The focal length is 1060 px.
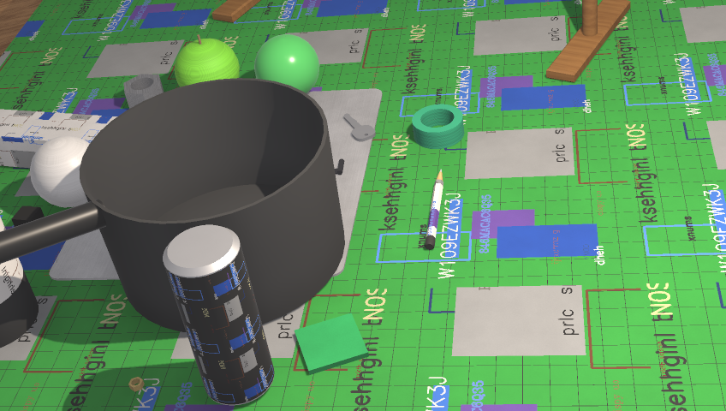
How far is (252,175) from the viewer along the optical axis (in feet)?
3.22

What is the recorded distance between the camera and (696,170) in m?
0.93

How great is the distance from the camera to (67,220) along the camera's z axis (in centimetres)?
78.8

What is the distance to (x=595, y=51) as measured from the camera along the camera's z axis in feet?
3.59

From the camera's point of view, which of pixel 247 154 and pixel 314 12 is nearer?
pixel 247 154

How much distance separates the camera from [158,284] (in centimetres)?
81.9

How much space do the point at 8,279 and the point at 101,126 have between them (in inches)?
9.42

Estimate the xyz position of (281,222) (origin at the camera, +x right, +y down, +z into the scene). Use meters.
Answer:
(-0.061, 0.013, 0.798)

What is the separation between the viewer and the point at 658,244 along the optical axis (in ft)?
2.81

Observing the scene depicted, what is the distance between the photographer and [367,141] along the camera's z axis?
1.02 m

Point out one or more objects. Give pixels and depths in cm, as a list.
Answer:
- key (360,130): 103.6 cm
- ball (59,171): 96.0 cm

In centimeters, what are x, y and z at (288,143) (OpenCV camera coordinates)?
(-6.6, -5.5, 94.3)

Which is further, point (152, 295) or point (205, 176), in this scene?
point (205, 176)

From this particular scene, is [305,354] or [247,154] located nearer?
[305,354]

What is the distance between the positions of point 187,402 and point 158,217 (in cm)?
22.9

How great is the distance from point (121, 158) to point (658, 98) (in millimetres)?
505

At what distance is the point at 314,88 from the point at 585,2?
292 mm

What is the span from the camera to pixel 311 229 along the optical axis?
0.83 m
